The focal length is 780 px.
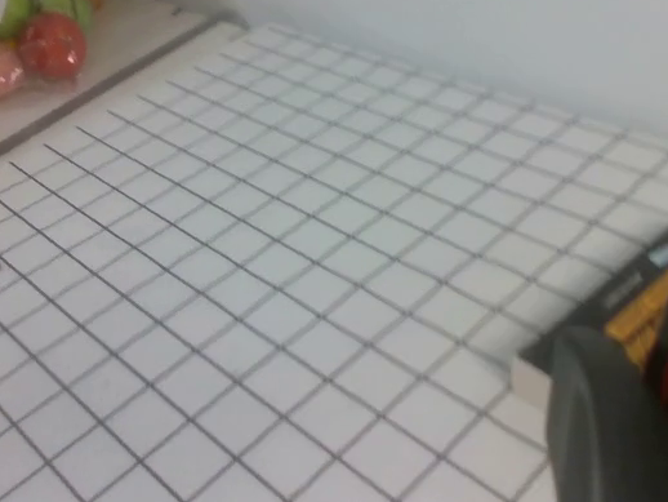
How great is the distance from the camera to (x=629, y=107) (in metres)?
0.65

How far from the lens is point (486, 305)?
0.55 m

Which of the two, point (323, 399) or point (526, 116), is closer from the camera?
point (323, 399)

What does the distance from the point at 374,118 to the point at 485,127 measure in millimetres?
110

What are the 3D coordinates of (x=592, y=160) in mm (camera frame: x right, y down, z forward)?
(220, -77, 667)

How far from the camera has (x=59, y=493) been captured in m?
0.47

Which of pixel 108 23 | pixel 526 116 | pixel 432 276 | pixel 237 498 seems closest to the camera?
pixel 237 498

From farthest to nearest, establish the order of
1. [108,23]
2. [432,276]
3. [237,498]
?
[108,23], [432,276], [237,498]

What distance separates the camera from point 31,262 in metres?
0.66

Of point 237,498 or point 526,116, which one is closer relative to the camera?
point 237,498

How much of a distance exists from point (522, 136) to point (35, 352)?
1.473ft

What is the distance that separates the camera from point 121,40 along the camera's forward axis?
3.225ft

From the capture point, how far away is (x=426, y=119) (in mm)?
753

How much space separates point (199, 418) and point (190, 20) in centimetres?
66.1

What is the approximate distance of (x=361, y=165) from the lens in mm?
703

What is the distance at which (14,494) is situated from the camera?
0.47m

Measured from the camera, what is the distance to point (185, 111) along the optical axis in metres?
0.84

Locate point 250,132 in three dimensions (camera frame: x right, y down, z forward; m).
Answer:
(-0.084, -0.120, 0.782)

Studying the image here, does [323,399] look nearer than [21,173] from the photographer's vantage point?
Yes

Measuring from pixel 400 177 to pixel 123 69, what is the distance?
419 millimetres

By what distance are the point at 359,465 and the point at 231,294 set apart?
18.6 cm

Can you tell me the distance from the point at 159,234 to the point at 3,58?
1.142ft

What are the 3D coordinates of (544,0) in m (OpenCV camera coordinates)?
(0.174, -0.207, 0.645)
